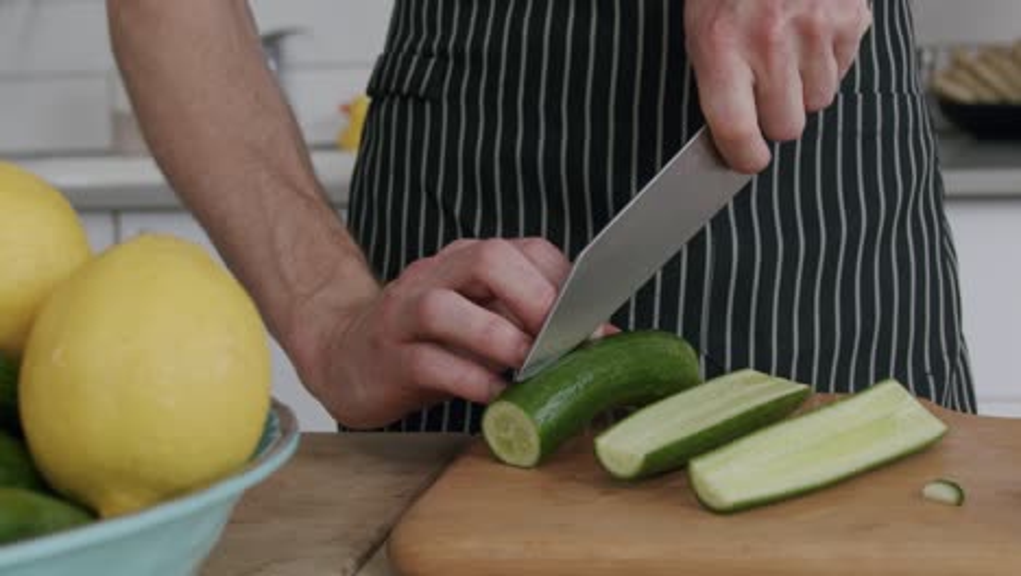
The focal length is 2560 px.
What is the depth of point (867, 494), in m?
1.030
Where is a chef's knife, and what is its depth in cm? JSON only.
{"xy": [635, 247], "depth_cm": 111.1}
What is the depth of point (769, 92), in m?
1.097
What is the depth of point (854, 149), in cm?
128.7
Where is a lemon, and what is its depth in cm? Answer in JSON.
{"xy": [145, 376], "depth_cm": 81.2}
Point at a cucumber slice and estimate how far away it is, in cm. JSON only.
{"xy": [814, 448], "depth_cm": 105.3}
